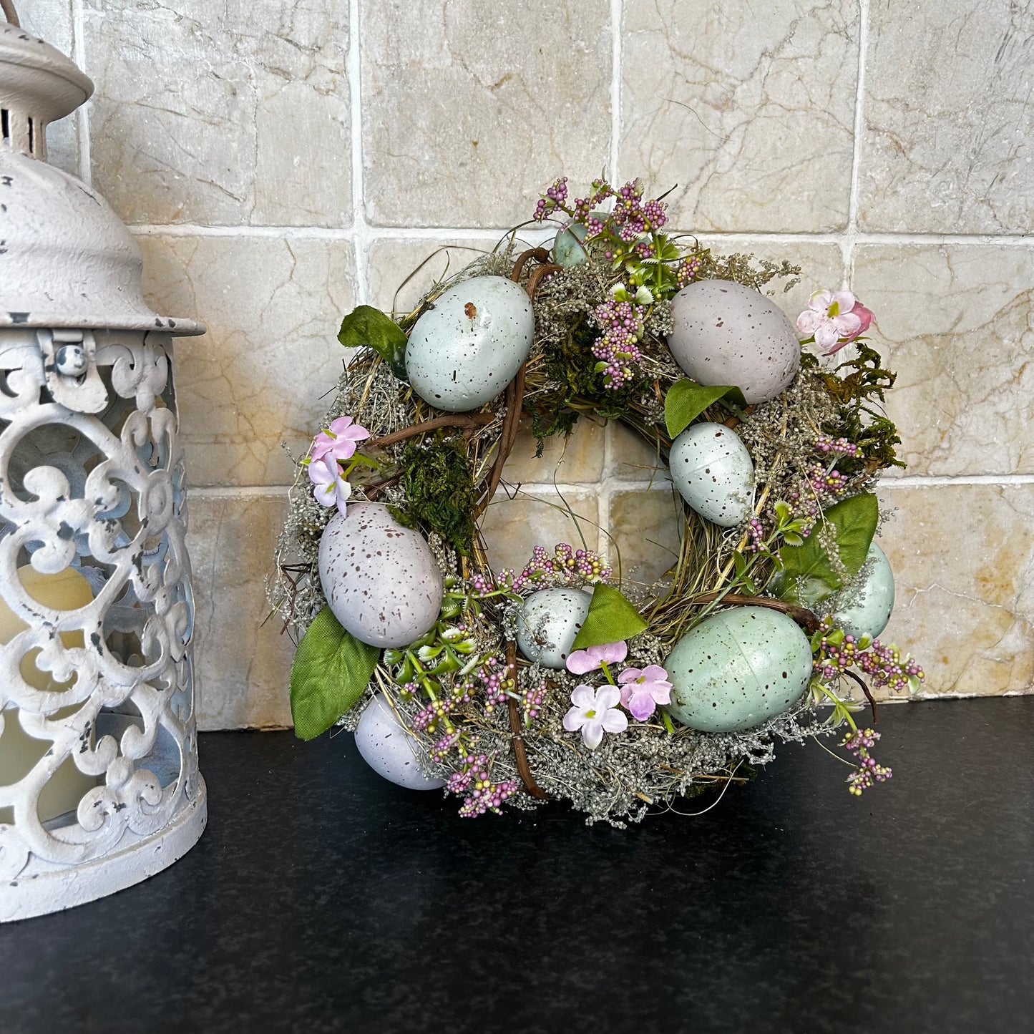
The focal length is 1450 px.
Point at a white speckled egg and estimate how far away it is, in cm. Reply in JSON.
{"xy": [738, 670], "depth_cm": 52.6}
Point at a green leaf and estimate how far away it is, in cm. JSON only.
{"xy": [327, 674], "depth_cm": 53.6}
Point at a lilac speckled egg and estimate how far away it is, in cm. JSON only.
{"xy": [378, 576], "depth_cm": 51.4}
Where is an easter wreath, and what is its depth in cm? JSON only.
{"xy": [569, 613], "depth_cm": 54.2}
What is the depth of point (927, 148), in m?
0.646
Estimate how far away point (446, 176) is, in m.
0.612
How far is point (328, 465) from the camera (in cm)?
53.2
